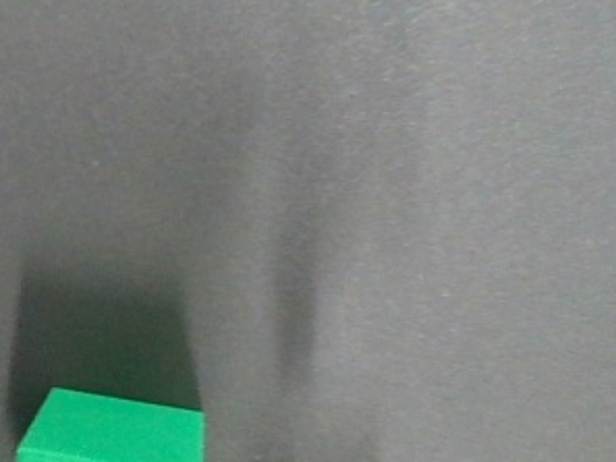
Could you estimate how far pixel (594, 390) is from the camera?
About 18.7 cm

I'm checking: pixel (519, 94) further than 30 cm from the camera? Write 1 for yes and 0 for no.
0

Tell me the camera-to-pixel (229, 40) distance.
About 16.7 cm

